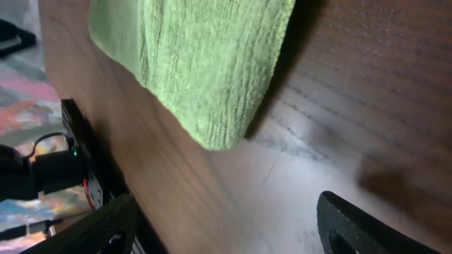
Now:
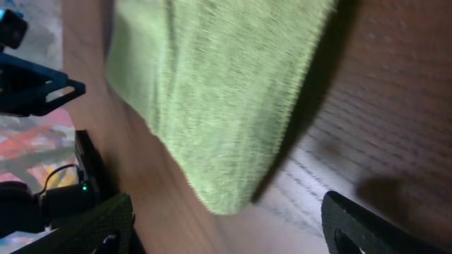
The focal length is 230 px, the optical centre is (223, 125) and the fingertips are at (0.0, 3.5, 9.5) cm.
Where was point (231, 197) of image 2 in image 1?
[225, 129]
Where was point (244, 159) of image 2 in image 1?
[239, 84]
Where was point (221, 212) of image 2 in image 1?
[215, 146]
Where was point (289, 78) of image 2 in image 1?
out of view
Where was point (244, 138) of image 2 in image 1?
[238, 63]
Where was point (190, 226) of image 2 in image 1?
[184, 175]
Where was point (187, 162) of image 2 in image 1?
[179, 107]
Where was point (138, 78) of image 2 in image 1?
[124, 29]
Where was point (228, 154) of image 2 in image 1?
[221, 83]
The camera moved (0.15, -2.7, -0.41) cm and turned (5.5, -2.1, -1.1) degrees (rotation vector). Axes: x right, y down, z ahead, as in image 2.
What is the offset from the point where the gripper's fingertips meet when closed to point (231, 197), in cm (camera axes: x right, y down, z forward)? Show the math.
Same point in image 1: (225, 129)
Lens distortion: small
With the camera's turn undone = (225, 129) rotated by (-5.5, 2.1, 1.1) degrees = (233, 151)
Parallax in y = 151 - 197 = -46 px
Pixels from centre = 151 - 125 = 26 px
Depth = (focal length * move down - pixels from centre * move ahead) / parallax = (230 * (-2.7) - 26 * (-0.41)) / (-46) = (-621 - (-10.66)) / (-46) = -610.34 / (-46) = 13.3 cm
Right of the camera = (x - centre x) * depth / focal length = (231 - 223) * 13.3 / 230 = 0.5 cm
Down from the camera = (y - centre y) * depth / focal length = (197 - 125) * 13.3 / 230 = 4.2 cm
From the fingertips = (right, down, depth) - fingertips = (0.5, 4.2, 13.3) - (0.0, 3.5, 9.5) = (0.5, 0.7, 3.8) cm
Would closing now pinch that exact spot? no
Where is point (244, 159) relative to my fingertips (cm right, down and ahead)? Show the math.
Same point in image 1: (239, 84)
Lens distortion: small
With the camera's turn undone = (239, 84) rotated by (-5.5, 2.1, 1.1) degrees = (248, 107)
Parallax in y = 107 - 159 = -52 px
Pixels from centre = 107 - 125 = -18 px
Depth = (focal length * move down - pixels from centre * move ahead) / parallax = (230 * (-2.7) - (-18) * (-0.41)) / (-52) = (-621 - 7.38) / (-52) = -628.38 / (-52) = 12.1 cm
Right of the camera = (x - centre x) * depth / focal length = (244 - 223) * 12.1 / 230 = 1.1 cm
Down from the camera = (y - centre y) * depth / focal length = (159 - 125) * 12.1 / 230 = 1.8 cm
From the fingertips = (right, down, depth) - fingertips = (1.1, 1.8, 12.1) - (0.0, 3.5, 9.5) = (1.1, -1.7, 2.6) cm
Would closing now pinch that exact spot? no
